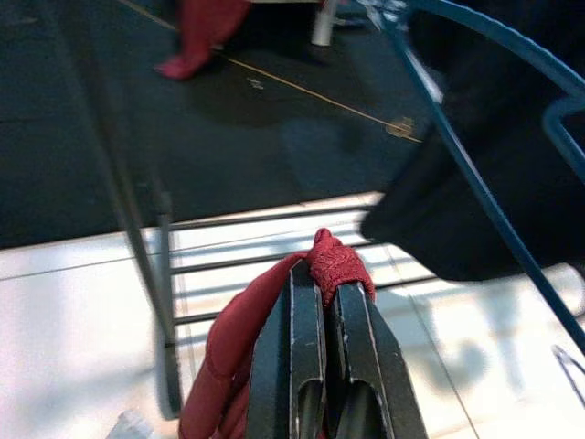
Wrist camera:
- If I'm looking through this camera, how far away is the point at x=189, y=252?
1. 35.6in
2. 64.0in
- 1
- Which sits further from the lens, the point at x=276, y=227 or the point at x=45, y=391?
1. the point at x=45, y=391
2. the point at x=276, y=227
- 2
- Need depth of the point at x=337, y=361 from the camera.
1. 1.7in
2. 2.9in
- 2
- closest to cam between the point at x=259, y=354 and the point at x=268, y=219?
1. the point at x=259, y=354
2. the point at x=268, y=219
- 1
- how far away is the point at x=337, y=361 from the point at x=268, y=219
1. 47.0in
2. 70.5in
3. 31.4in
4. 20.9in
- 3
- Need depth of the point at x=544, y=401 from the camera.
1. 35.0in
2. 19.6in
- 1
